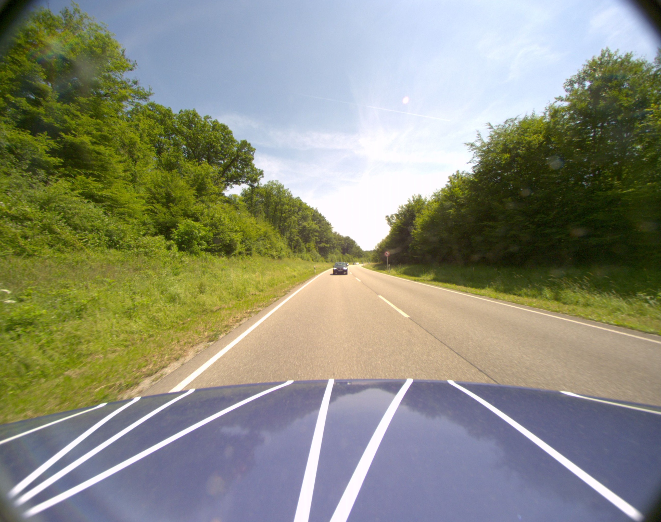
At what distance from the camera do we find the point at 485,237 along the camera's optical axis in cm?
1866

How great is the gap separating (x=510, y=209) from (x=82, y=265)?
22.7m

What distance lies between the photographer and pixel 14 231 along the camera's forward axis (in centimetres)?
760

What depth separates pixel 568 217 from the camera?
12717 millimetres

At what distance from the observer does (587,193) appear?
11.9 m

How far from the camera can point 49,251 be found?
8.24 m

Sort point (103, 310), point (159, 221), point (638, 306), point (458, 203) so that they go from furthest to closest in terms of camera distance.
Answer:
point (458, 203), point (159, 221), point (638, 306), point (103, 310)

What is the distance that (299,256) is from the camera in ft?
204

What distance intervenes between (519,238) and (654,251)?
5.79 meters

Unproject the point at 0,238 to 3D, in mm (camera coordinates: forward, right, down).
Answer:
(7094, -10139, -772)

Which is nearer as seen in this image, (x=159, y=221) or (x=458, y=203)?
(x=159, y=221)

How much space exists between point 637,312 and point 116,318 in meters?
13.8

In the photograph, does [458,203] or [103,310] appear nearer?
[103,310]

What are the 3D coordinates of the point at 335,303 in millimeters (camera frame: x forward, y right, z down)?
(9137, 156, 1573)

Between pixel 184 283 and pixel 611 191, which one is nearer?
pixel 184 283

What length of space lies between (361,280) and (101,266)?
52.8ft

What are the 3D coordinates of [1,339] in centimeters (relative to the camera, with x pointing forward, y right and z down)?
(409, -582, 134)

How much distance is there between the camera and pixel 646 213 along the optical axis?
905 centimetres

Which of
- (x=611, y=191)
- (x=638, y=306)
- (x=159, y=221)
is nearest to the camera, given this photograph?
(x=638, y=306)

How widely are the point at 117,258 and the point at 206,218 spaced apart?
9.45m

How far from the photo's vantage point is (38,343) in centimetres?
420

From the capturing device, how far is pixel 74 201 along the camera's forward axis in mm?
9006

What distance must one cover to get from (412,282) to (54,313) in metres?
18.0
